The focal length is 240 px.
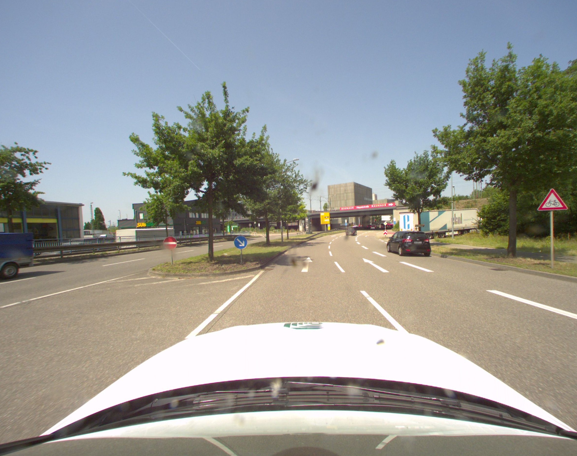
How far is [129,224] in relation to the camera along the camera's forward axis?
141ft

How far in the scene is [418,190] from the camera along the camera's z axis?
1863 cm

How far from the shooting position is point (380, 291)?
20.0 ft

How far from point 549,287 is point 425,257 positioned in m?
7.40

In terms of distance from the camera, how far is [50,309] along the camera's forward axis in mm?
5230

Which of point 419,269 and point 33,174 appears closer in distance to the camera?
point 419,269

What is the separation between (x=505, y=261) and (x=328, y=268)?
7.51m

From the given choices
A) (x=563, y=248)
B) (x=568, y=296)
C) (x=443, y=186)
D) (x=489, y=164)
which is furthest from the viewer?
(x=443, y=186)

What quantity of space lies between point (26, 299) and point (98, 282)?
2.03 meters

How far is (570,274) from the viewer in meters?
6.85

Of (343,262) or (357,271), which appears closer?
(357,271)

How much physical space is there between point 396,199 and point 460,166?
13384 mm

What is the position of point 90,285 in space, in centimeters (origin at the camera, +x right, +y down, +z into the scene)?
(-624, 180, 781)

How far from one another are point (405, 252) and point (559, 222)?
18.7 m

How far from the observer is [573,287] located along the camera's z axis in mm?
5875

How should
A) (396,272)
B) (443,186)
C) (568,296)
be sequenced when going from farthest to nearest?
1. (443,186)
2. (396,272)
3. (568,296)

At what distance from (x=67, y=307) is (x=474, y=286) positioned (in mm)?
9944

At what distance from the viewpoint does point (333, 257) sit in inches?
558

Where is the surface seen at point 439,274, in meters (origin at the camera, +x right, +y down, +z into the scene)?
(5.37, 1.63, 8.14)

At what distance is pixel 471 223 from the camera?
1371 inches

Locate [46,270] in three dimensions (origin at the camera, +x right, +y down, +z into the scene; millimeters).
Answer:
(-9998, 1745, 10353)

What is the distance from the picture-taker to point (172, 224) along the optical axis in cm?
4183
